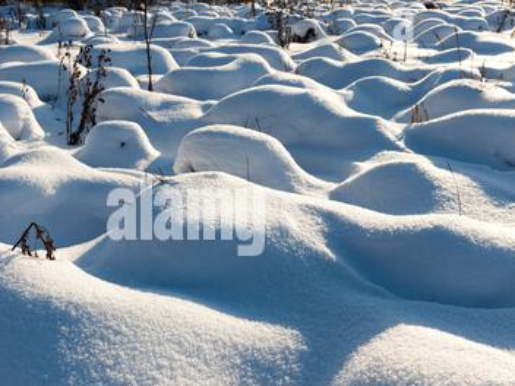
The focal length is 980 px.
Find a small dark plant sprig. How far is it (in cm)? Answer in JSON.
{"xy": [85, 92], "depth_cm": 399.9}
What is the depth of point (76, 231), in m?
2.868
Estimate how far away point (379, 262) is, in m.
2.521
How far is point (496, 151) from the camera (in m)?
3.310
